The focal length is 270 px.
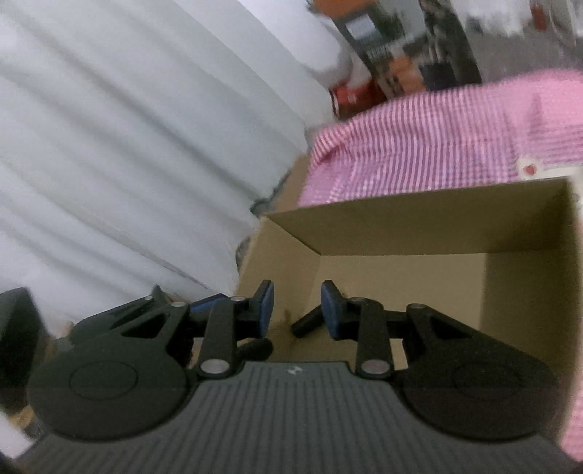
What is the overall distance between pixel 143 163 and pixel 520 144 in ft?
3.970

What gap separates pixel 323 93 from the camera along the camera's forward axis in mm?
1347

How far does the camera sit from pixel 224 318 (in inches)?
3.15

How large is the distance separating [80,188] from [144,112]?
42.2 centimetres

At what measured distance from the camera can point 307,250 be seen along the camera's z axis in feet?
1.177

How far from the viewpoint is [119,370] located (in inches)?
1.90

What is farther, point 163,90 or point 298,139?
point 298,139

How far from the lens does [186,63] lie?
41.21 inches

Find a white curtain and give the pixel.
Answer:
[128, 146]

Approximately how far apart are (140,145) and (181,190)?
280mm

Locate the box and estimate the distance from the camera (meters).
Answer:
(401, 226), 0.245 meters

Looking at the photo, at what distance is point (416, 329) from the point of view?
7.3 cm

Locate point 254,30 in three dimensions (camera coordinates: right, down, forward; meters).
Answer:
(-0.207, -0.964, 1.076)

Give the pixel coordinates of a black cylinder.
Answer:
(306, 323)

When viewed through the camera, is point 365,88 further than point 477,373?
Yes

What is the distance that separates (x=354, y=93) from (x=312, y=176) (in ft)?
3.182

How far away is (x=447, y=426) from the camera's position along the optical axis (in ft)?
0.117

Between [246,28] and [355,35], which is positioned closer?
[355,35]

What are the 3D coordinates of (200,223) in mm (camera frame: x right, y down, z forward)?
(-450, -15, 1222)

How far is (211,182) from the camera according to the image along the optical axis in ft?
4.103
